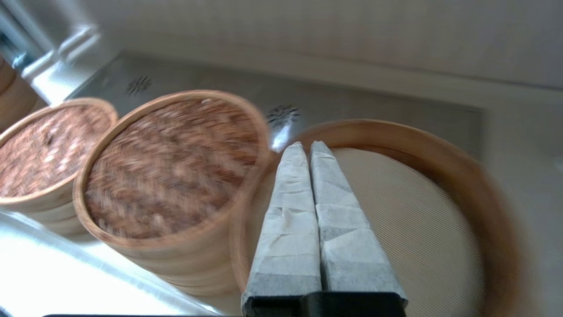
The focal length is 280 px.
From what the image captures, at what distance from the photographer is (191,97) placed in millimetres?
453

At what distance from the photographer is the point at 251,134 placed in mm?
388

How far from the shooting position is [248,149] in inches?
14.79

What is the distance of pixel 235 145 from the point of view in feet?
1.257

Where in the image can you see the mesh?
[396,220]
